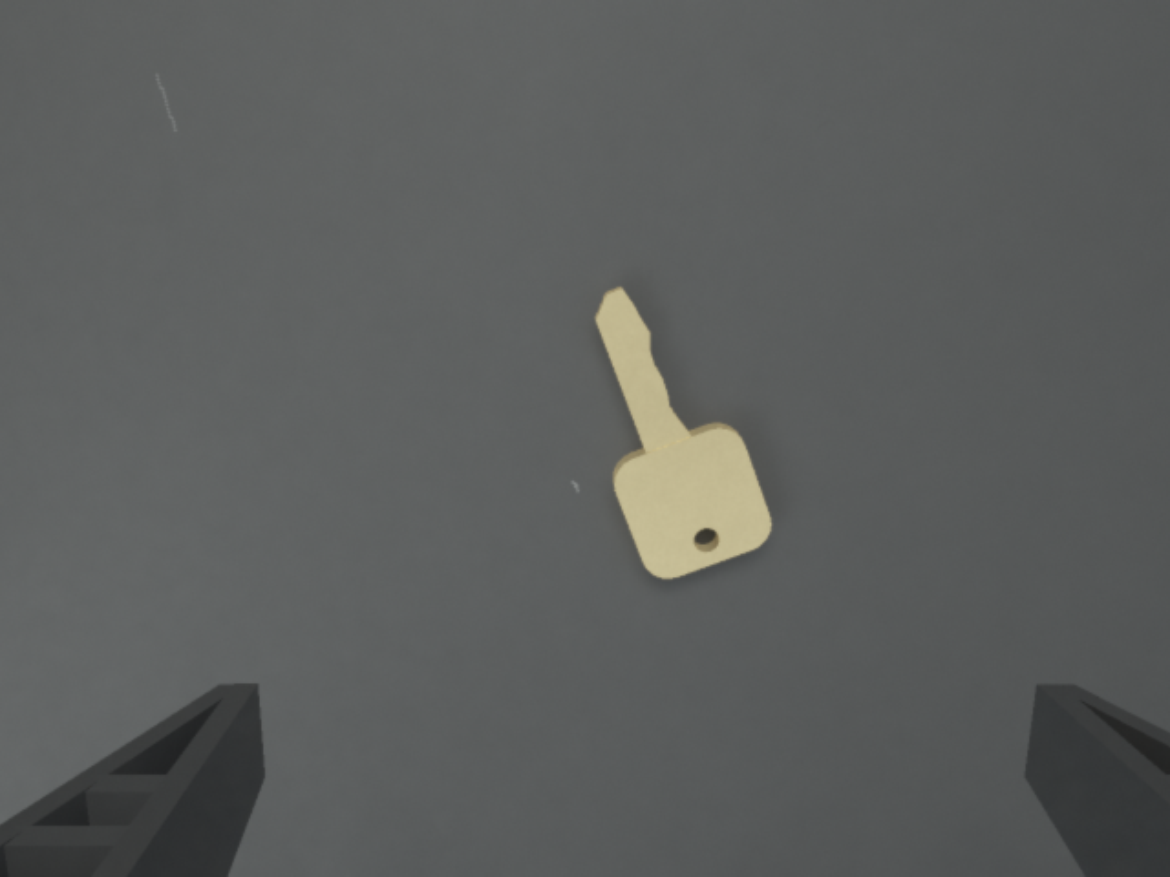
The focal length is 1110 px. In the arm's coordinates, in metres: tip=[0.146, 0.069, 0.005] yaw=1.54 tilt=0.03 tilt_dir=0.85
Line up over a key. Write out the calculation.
Key: at (677, 464)
Going straight down, the gripper lands at: (609, 534)
Offset right in the image ≈ 0.010 m
Offset up in the image ≈ 0.012 m
Image right, in the arm's axes = (cos(yaw), sin(yaw)) = (cos(1.54), sin(1.54)) = (0.031, 1.000)
Image up, in the arm's axes = (-sin(yaw), cos(yaw)) = (-1.000, 0.031)
Move = offset right * image right + offset up * image up = 0.010 * (0.031, 1.000) + 0.012 * (-1.000, 0.031) = (-0.012, 0.010) m
New position = tip + move = (0.146, 0.069) + (-0.012, 0.010) = (0.134, 0.079) m
Length of the move = sqrt((-0.012)^2 + 0.010^2) = 0.016 m
Already lined up (within 0.02 m)? 0.016 < 0.02, so yes
